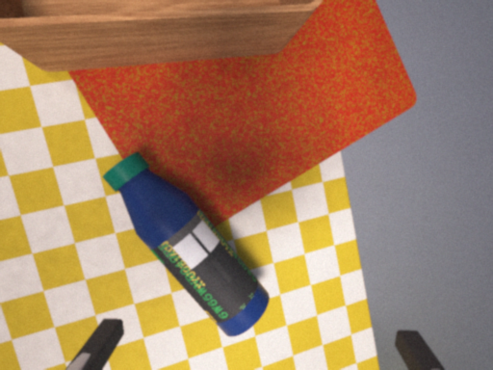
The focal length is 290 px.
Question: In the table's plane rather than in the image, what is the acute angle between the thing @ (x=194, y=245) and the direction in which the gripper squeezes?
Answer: approximately 51 degrees

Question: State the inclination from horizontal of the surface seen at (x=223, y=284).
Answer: approximately 10 degrees

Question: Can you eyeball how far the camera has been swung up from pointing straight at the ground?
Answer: approximately 12 degrees

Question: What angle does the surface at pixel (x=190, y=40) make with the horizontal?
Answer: approximately 90 degrees

